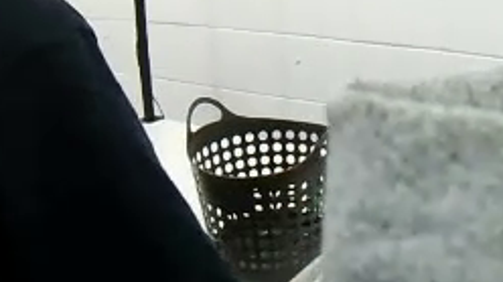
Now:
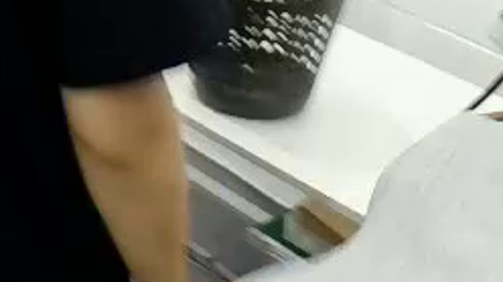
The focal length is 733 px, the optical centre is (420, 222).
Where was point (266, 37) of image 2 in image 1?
[276, 211]
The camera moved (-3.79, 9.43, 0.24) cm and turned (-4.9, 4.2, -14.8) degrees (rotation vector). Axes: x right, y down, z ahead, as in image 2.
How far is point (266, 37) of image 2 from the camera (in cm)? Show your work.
Same point in image 1: (276, 211)
Lens distortion: too large to triangulate
Depth by eye ≈ 96.3 cm
